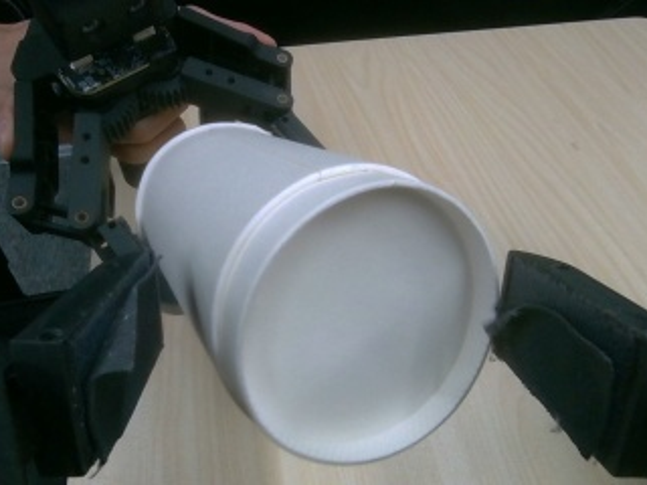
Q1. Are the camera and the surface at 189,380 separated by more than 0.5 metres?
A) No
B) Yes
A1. A) No

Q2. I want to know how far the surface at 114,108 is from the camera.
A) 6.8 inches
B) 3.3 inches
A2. A) 6.8 inches

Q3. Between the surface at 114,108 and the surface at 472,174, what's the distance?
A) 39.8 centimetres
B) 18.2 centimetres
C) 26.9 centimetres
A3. C) 26.9 centimetres

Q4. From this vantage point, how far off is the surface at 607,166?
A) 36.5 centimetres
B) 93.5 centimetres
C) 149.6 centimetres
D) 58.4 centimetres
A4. A) 36.5 centimetres

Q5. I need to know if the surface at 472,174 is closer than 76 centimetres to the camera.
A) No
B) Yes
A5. B) Yes

